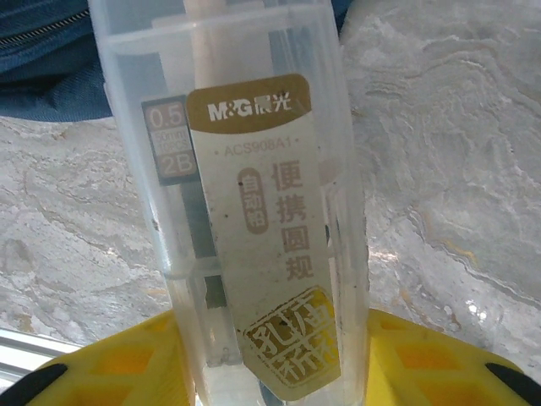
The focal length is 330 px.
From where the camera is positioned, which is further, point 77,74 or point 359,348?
point 77,74

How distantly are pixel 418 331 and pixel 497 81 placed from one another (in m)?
0.13

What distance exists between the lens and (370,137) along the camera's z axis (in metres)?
0.17

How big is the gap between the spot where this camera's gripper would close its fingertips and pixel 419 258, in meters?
0.12

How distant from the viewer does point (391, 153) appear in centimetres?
17.0

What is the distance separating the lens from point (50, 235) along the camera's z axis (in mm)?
242

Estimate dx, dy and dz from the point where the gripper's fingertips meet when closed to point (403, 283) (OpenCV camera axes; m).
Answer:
(0.074, 0.010, 0.094)

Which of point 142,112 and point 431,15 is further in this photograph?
point 431,15

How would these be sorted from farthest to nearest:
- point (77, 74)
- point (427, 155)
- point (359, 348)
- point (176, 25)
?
point (427, 155) → point (77, 74) → point (359, 348) → point (176, 25)

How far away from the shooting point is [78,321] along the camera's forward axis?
25.9 cm

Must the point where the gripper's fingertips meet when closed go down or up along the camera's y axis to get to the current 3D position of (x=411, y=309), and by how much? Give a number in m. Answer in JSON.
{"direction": "down", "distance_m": 0.026}

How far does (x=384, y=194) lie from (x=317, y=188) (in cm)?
11.8

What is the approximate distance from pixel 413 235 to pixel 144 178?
15.2cm

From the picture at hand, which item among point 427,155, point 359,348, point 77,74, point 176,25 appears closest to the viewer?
point 176,25

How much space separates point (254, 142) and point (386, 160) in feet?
0.41

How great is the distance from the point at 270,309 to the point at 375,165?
0.401 feet

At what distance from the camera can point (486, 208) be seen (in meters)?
0.17

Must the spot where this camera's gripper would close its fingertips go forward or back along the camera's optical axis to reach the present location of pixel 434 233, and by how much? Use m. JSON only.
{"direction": "forward", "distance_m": 0.082}

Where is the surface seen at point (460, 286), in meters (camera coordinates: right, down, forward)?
(0.103, 0.045, 0.179)

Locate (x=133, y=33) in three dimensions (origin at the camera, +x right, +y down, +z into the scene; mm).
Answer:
(-27, -34, 65)

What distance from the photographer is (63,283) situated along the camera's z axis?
0.25 metres

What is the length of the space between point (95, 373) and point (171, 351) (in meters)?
0.01

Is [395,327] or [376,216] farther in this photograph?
[376,216]

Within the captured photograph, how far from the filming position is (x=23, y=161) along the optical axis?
229mm

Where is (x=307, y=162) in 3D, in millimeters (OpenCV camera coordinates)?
(7, -8, 68)

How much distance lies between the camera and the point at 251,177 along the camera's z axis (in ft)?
0.22

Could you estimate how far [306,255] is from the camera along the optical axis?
0.235ft
